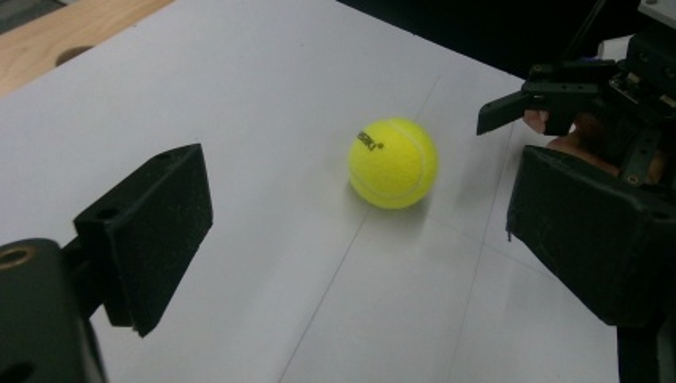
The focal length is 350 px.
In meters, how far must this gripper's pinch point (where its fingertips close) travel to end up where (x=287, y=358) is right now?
0.147

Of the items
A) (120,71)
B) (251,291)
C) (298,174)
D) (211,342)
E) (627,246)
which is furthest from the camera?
(120,71)

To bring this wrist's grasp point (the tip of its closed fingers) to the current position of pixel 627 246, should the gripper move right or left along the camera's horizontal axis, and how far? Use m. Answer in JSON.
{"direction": "right", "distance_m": 0.048}

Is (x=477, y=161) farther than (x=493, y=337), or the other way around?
(x=477, y=161)

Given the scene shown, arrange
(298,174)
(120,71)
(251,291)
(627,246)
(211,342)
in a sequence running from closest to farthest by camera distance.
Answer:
1. (627,246)
2. (211,342)
3. (251,291)
4. (298,174)
5. (120,71)

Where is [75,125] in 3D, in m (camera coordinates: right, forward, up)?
(-0.208, 0.272, 0.053)

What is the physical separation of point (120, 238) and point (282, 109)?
0.896 feet

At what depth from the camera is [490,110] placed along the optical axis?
257mm

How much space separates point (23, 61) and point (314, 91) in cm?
27.7

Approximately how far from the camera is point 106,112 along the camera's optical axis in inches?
11.17

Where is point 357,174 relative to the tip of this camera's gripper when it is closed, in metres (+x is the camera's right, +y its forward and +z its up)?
(0.010, 0.138, 0.007)

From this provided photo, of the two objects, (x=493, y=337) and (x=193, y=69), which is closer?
(x=493, y=337)

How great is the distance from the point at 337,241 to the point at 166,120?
0.580ft

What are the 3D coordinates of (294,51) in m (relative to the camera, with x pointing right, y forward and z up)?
(-0.047, 0.374, 0.151)

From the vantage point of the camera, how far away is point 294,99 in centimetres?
33.2

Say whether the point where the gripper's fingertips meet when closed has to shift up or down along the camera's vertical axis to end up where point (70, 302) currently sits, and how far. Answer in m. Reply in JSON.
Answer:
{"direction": "down", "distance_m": 0.021}

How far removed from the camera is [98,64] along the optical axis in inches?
12.31

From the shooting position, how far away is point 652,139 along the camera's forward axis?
0.213 metres

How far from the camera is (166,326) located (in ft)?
0.668

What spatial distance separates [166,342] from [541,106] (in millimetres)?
299

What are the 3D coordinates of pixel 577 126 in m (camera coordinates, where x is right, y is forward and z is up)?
(0.193, 0.275, 0.052)

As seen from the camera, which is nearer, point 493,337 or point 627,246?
point 627,246

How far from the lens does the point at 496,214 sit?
29.5cm

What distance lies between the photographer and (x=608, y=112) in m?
0.240

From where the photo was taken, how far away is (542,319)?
9.76 inches

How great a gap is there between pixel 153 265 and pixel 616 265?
91 mm

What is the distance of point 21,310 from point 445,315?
23.4cm
